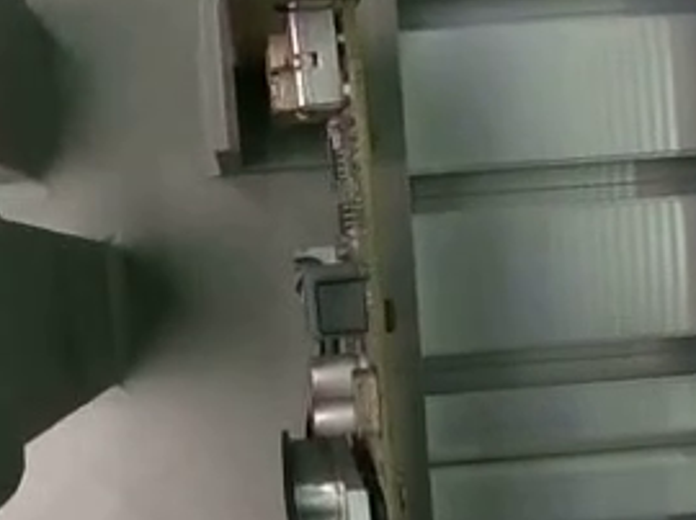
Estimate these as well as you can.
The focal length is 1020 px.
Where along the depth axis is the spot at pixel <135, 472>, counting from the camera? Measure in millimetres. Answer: 213 mm from the camera.
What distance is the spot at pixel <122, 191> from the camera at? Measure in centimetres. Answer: About 21.3 cm from the camera.
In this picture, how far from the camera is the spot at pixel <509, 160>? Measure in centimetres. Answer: The camera is 22.3 cm from the spot at pixel <509, 160>.
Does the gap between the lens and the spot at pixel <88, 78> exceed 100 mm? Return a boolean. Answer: True
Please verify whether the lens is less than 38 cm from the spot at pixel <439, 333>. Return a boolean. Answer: True
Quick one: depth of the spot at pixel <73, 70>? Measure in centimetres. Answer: About 21.3 cm.
